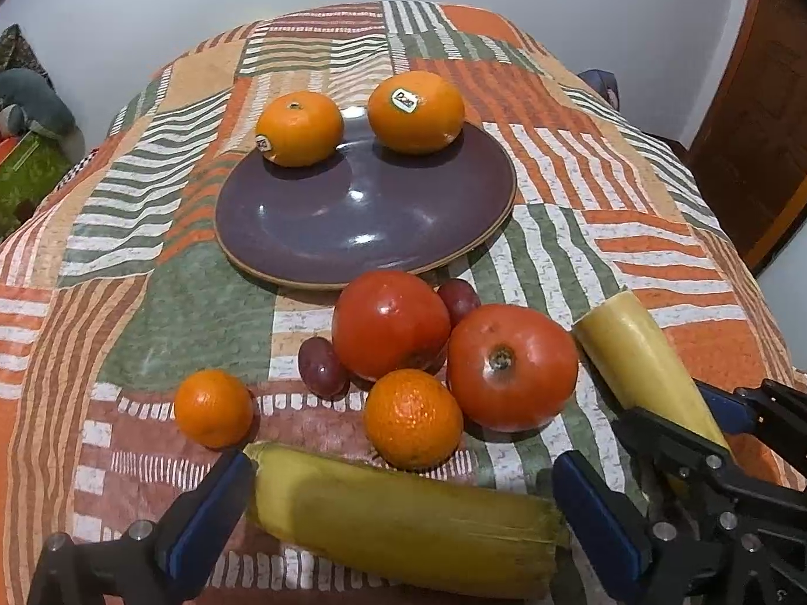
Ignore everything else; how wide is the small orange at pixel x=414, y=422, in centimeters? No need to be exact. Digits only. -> 3
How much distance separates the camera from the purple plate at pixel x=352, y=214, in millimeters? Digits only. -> 205
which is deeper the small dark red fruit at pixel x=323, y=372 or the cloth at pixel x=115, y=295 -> cloth
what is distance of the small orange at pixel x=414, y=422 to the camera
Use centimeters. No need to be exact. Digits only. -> 12
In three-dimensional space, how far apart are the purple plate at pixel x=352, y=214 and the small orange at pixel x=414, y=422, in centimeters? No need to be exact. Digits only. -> 14
